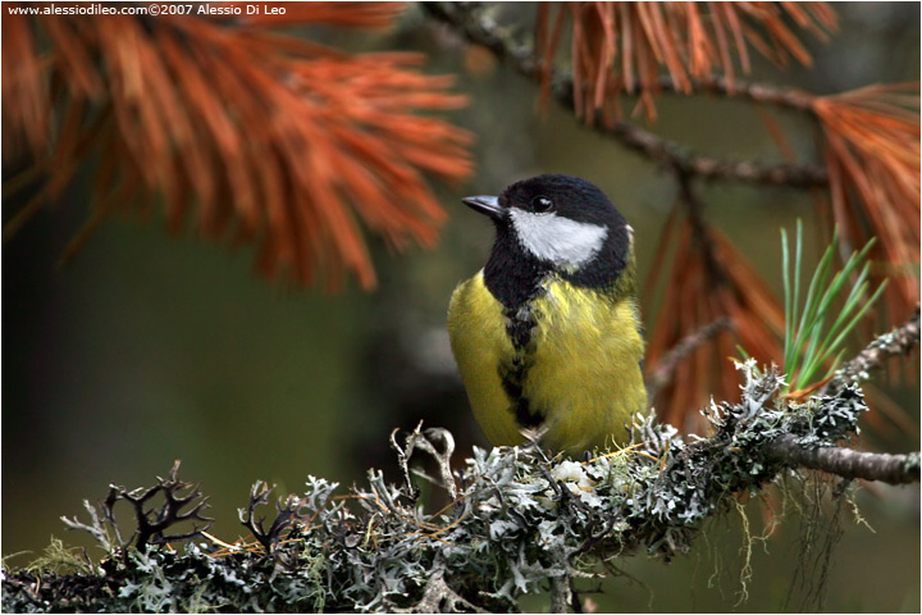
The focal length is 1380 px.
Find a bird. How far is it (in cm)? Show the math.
Position in the image: (552, 320)
Endpoints: (547, 174), (557, 451)
Apparent span = √((557 - 547)² + (451 - 174)²) = 277 px
Physical span ≈ 7.0 cm
Depth = focal length × physical span / apparent span = 1380 × 7.0 / 277 = 34.9 cm
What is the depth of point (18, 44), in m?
0.282
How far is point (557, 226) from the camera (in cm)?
36.0
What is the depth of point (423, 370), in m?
0.432
